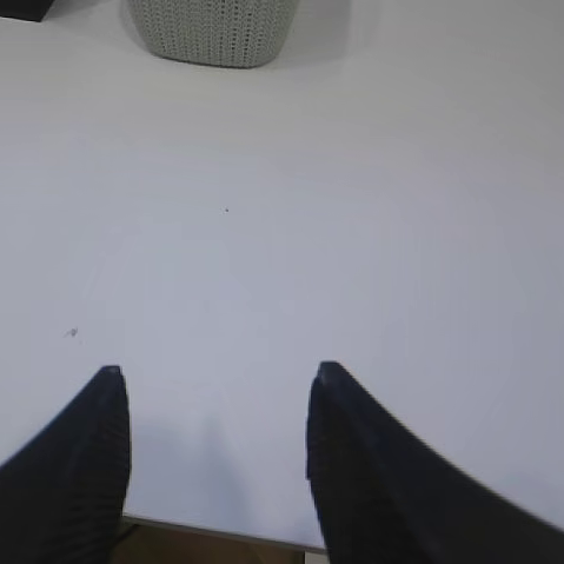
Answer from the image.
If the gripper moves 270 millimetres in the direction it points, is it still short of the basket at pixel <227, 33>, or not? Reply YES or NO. YES.
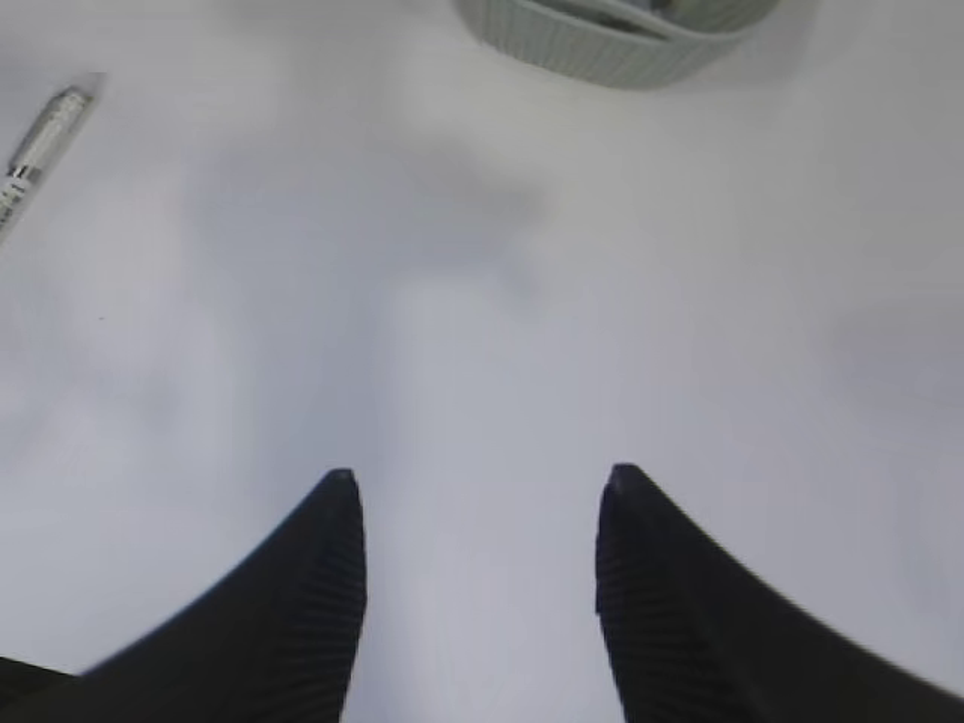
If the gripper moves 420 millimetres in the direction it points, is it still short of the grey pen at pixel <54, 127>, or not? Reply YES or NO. NO.
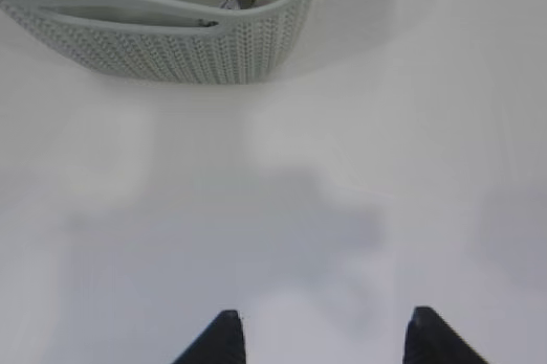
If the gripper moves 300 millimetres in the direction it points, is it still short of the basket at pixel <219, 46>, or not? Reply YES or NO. NO.
